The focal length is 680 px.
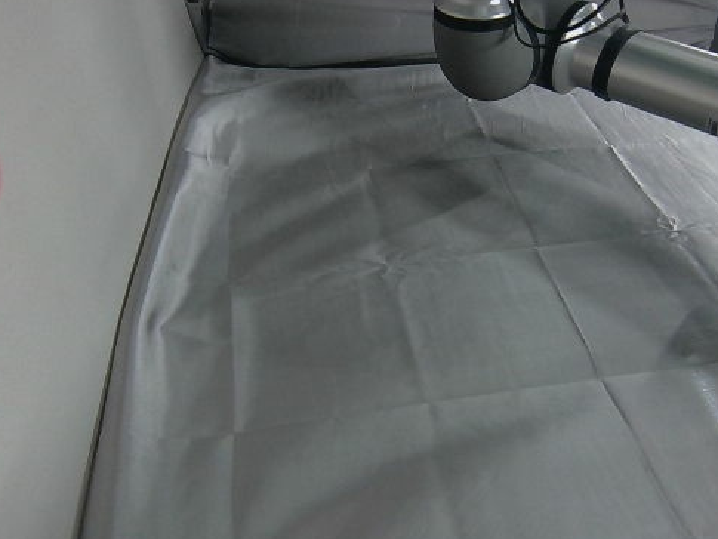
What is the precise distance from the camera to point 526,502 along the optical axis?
22.56 inches

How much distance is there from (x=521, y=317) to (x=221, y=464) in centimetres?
34.9

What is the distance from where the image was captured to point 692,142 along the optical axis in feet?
3.28

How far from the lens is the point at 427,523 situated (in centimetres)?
56.1

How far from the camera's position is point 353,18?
4.023 feet

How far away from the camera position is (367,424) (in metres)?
0.64

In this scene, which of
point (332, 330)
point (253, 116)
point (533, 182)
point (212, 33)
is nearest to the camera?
point (332, 330)

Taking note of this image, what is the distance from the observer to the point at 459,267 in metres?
0.80

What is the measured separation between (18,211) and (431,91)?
2.612 ft

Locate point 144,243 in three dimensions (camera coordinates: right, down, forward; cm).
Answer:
(-24.0, -2.9, 77.5)

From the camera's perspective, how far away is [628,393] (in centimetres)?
65.8

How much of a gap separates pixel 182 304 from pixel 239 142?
0.33 meters

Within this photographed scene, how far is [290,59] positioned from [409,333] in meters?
0.70

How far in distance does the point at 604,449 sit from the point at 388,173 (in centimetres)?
48.9

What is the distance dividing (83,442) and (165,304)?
0.18 meters

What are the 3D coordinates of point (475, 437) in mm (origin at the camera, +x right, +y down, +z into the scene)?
(108, 155, 623)

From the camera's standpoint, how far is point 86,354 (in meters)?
0.60

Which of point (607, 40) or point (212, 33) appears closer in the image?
point (607, 40)

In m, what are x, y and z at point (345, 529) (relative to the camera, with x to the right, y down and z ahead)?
(-0.011, 0.213, 0.558)

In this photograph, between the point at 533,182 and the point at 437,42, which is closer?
the point at 437,42

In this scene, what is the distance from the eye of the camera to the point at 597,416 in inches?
25.10

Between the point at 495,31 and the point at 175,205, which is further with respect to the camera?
the point at 175,205

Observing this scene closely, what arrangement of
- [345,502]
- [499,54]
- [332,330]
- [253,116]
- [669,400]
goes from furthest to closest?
[253,116]
[499,54]
[332,330]
[669,400]
[345,502]
